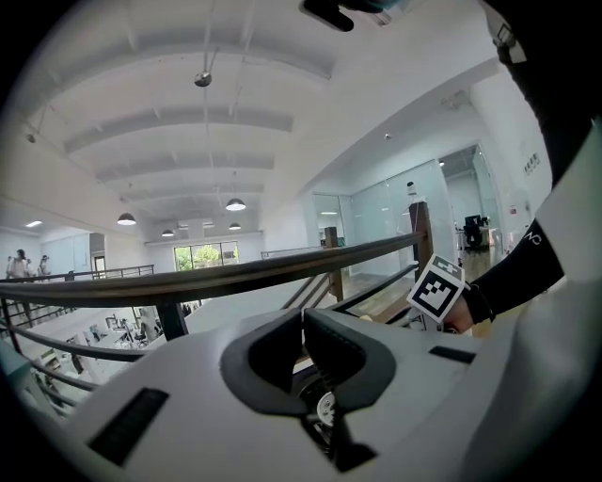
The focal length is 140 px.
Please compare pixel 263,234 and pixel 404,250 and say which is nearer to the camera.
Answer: pixel 404,250
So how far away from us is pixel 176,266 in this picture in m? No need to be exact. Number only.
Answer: 4.9
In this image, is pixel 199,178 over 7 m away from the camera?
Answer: no
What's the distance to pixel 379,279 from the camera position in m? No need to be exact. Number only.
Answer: 3.2
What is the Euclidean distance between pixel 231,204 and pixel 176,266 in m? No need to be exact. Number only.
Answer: 4.6
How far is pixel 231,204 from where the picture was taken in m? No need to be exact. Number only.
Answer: 3.3
